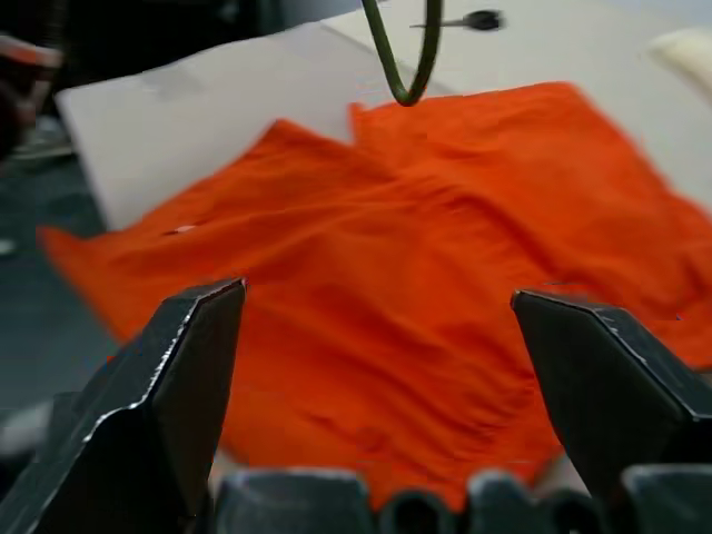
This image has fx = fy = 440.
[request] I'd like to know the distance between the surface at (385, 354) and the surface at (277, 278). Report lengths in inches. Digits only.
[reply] 3.6
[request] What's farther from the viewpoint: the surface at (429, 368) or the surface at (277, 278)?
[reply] surface at (277, 278)
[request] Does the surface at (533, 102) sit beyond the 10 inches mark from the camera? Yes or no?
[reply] Yes.
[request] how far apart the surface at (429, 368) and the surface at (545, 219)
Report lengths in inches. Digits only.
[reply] 5.9
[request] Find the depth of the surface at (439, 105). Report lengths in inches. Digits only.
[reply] 17.7
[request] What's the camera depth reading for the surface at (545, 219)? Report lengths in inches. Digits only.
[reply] 12.4
